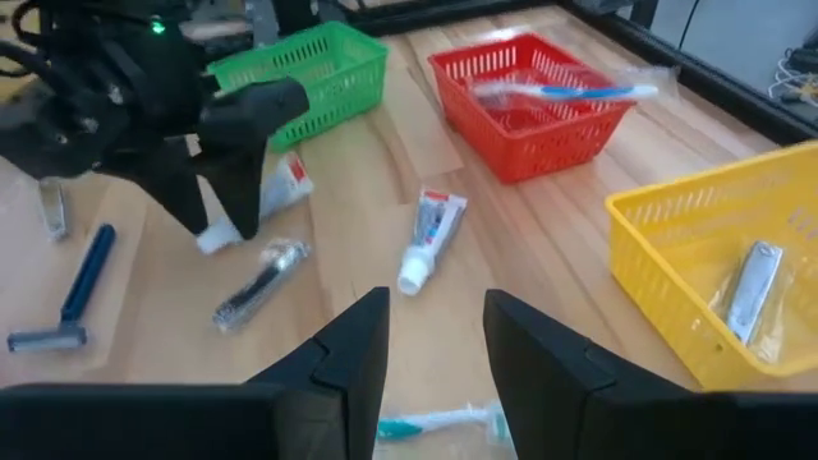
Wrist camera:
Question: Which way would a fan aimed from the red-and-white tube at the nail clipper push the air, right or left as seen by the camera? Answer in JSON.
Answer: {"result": "right"}

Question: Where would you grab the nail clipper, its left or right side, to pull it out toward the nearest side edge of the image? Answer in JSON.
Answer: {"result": "right"}

